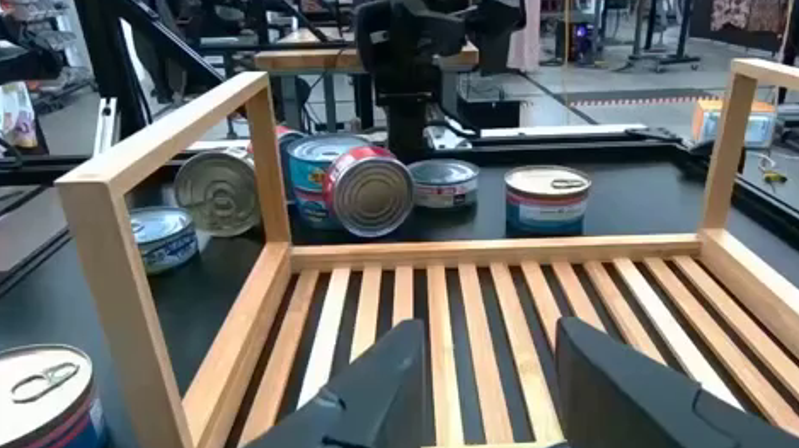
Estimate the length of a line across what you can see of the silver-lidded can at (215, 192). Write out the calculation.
Real size ≈ 8.5 cm
Endpoints: (210, 151), (222, 235)
Size in the image = sqrt((222 - 210)^2 + (235 - 151)^2) = 85 px
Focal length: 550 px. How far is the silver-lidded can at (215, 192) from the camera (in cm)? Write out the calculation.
Distance = focal length * real size / size in the image = 550 * 8.5 / 85 = 55.0 cm
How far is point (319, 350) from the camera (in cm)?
38.0
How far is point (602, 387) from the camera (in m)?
0.081
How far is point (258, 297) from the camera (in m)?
0.396
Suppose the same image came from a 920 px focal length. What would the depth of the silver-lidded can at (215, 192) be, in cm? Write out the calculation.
Distance = focal length * real size / size in the image = 920 * 8.5 / 85 = 92.0 cm
